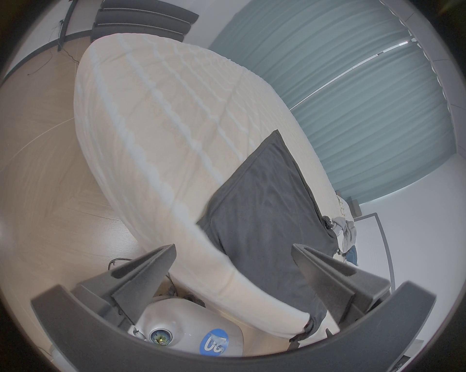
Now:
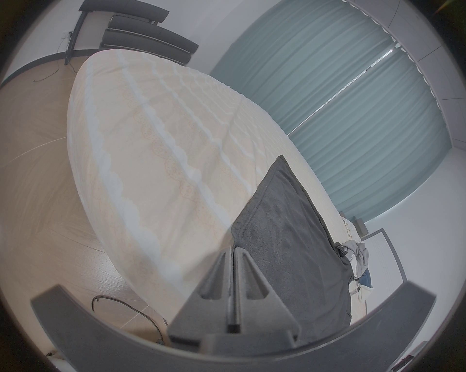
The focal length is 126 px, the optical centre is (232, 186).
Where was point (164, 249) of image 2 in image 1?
[177, 195]
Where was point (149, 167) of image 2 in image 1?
[163, 140]
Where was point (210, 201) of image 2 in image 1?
[208, 164]
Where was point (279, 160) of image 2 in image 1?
[274, 134]
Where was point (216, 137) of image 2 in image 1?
[214, 114]
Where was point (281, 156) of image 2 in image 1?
[276, 131]
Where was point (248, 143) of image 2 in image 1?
[244, 118]
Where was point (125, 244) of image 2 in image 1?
[149, 193]
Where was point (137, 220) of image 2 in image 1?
[158, 176]
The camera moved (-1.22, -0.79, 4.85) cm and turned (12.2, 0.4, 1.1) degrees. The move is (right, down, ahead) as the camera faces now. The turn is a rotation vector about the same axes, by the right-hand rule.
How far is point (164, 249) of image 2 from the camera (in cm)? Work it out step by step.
Match in image 1: (177, 195)
Lens distortion: too large to triangulate
Estimated depth ≈ 8.5 cm
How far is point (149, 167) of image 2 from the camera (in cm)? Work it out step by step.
Match in image 1: (163, 140)
Lens distortion: too large to triangulate
Estimated depth ≈ 10.7 cm
